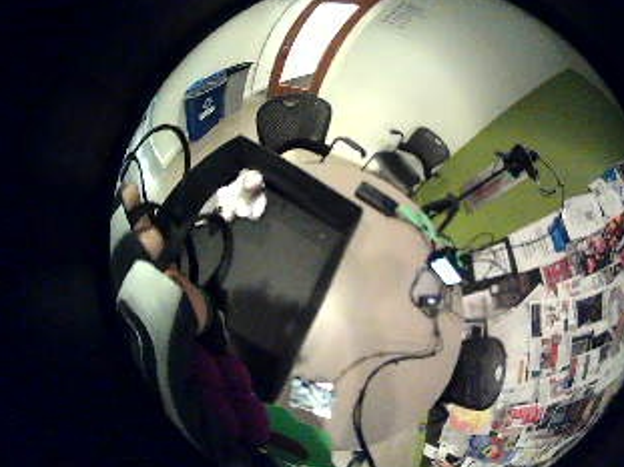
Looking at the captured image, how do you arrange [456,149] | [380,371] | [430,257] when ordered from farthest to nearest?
[456,149] > [430,257] > [380,371]

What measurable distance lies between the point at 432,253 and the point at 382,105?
67.97 inches

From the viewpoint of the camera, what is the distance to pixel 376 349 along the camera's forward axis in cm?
28.9

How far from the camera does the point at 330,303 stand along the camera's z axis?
1.057 feet

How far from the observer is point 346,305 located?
1.070 ft

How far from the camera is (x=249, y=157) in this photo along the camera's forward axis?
358 millimetres

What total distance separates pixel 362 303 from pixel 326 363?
16.7 cm

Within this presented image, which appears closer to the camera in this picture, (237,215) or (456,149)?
(237,215)

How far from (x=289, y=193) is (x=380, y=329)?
0.414 metres

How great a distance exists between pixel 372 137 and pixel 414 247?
1.685 m

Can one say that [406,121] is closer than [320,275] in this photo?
No

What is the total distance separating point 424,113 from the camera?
1059 millimetres

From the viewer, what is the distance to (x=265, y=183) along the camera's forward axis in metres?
0.391

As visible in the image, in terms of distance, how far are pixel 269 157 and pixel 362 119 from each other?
1.711 m

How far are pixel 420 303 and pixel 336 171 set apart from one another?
20.66 inches

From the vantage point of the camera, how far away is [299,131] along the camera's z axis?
91.7cm

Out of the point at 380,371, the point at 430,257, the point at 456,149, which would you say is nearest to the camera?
the point at 380,371

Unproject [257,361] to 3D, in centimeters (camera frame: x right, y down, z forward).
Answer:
(-12.2, 24.1, 23.2)

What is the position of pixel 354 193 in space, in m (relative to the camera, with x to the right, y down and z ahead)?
(0.135, -0.135, 0.482)

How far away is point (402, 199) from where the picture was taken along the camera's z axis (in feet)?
1.716

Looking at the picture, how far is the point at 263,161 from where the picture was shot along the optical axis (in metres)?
0.345

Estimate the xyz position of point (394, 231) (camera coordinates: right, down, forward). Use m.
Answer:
(0.266, -0.008, 0.449)
